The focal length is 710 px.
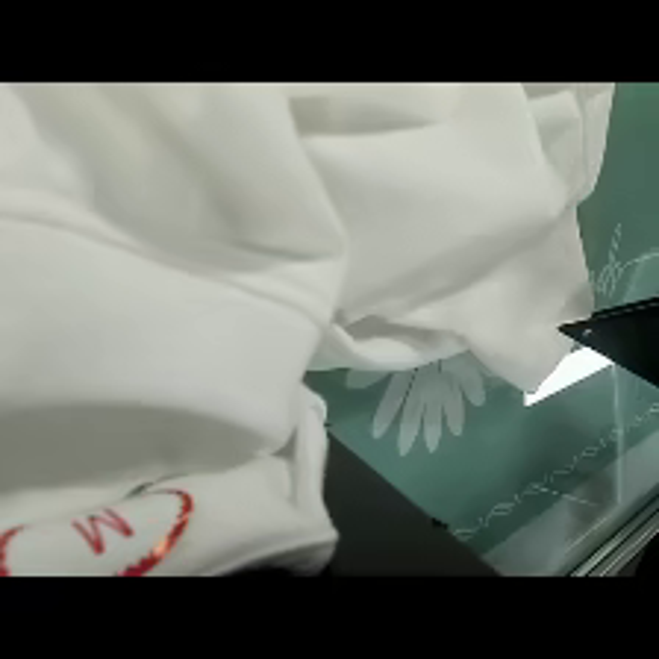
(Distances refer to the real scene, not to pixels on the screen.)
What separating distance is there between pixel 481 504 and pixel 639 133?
249 millimetres

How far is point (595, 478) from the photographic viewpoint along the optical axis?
0.46 meters

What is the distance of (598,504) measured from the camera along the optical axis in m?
0.47

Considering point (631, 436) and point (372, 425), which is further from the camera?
point (631, 436)

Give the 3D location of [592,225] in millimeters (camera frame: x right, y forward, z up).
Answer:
(164, 405, 67)

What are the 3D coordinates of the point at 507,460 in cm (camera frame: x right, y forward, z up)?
(10.6, 37.4, -6.3)

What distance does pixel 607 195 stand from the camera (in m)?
0.41

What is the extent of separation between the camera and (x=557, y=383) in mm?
401

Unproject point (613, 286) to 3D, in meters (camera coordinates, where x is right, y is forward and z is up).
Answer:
(0.189, 0.436, 0.033)

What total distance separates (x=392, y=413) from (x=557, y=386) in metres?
0.15

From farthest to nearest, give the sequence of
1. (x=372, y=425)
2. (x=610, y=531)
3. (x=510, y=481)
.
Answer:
(x=610, y=531) > (x=510, y=481) > (x=372, y=425)

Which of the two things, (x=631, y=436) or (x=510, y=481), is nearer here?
(x=510, y=481)

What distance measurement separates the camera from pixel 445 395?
1.065 ft

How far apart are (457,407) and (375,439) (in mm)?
59

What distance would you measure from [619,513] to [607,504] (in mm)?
24

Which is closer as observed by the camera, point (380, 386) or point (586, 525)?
point (380, 386)

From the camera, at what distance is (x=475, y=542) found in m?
0.36

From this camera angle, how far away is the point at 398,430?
0.30 m

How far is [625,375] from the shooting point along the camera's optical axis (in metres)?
0.47

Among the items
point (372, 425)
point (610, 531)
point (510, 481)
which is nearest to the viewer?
point (372, 425)

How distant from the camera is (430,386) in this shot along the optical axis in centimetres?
31.6

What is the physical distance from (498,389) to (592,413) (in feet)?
0.40
